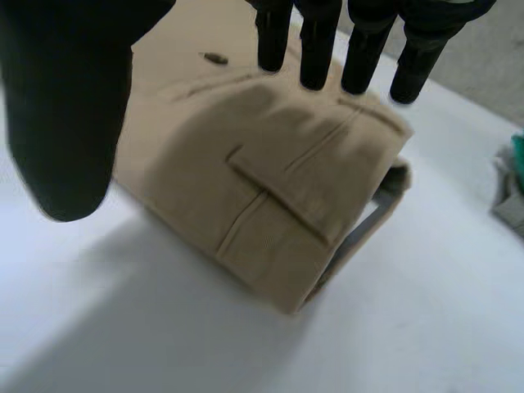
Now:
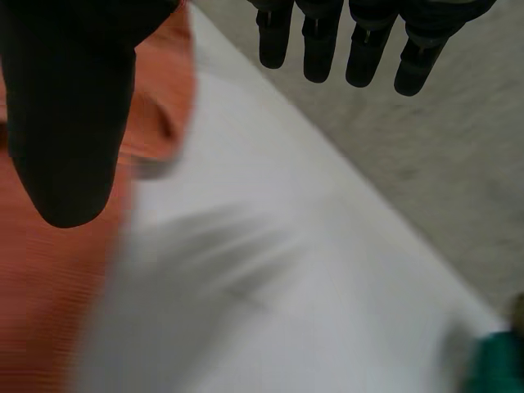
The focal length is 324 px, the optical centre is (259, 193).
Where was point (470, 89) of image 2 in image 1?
out of view
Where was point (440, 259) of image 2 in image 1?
[451, 93]
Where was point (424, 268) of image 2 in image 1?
[437, 101]
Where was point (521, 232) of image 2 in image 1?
out of view
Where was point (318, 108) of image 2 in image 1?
out of view
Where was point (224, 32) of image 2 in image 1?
out of view
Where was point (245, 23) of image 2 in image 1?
out of view
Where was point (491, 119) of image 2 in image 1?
out of view
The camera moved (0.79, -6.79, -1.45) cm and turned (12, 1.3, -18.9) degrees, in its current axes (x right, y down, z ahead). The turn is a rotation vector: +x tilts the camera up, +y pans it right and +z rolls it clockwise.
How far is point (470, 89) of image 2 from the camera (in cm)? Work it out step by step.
Same point in image 1: out of view, so can't triangulate
Estimated depth ≈ 57.2 cm
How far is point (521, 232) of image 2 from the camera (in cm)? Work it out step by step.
Same point in image 1: out of view, so can't triangulate
Estimated depth ≈ 55.8 cm
